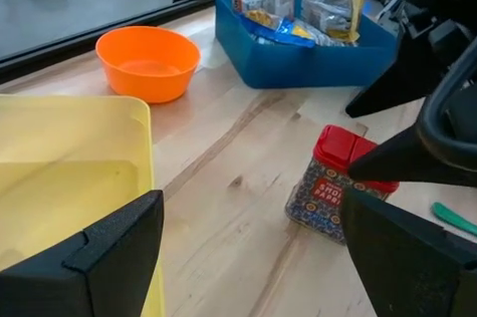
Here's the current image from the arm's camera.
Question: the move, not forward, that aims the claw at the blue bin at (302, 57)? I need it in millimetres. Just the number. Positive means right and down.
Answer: 91, -19

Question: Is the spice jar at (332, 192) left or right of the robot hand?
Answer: right

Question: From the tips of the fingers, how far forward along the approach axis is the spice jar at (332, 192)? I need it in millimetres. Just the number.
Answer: 136

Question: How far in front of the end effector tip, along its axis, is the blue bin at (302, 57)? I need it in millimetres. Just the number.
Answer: 340

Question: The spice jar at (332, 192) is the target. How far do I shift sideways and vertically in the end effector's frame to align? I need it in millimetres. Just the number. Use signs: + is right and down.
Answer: 77, 68

